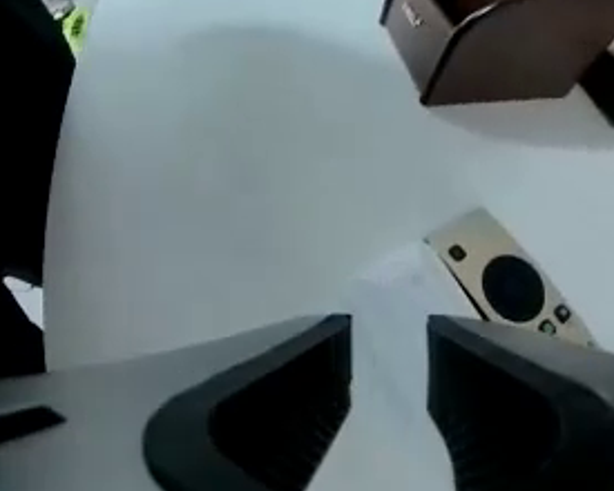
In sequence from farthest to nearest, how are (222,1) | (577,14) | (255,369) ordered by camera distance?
(222,1) > (577,14) > (255,369)

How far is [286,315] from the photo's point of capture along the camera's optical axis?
0.532ft

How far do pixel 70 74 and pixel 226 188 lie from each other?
15.2 cm

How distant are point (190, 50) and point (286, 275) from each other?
6.93 inches

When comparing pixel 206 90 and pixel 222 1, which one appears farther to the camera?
pixel 222 1

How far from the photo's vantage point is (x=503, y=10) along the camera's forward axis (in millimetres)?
133

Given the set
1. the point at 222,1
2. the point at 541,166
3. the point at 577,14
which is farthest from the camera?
the point at 222,1

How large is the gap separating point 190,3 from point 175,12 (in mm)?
17

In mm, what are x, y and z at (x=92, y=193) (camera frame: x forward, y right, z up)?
(178, -119, 23)

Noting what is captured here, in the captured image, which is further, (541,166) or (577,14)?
(541,166)

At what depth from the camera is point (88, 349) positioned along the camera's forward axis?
0.15 meters

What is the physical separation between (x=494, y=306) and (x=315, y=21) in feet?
0.81

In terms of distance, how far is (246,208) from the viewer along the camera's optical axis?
0.18m

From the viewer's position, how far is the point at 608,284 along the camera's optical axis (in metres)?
0.17

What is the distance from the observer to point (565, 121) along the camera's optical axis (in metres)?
0.22

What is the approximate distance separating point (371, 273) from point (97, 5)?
0.31 m

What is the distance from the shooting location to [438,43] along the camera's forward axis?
174 millimetres

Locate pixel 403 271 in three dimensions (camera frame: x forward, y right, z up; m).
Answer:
(0.169, 0.048, -0.014)

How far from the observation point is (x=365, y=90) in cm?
21.1

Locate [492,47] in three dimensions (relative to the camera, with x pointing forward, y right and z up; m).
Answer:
(0.161, 0.111, 0.118)

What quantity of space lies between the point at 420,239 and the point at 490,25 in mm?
130

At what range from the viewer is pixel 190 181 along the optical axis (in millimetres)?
183
